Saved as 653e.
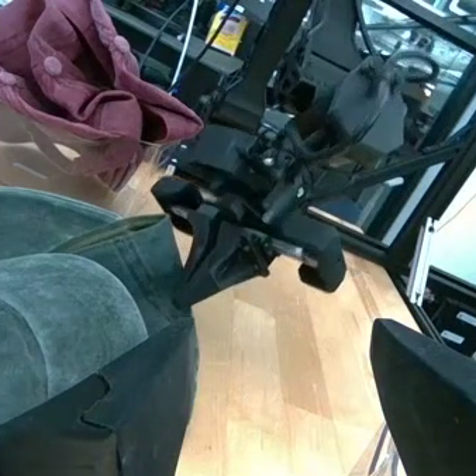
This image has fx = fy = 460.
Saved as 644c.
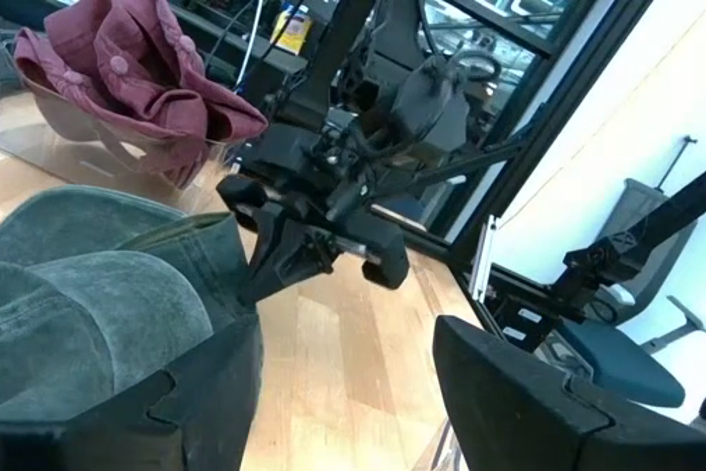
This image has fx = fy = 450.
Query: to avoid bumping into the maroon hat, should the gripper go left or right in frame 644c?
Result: right
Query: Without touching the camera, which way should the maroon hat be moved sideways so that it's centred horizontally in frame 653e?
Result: right
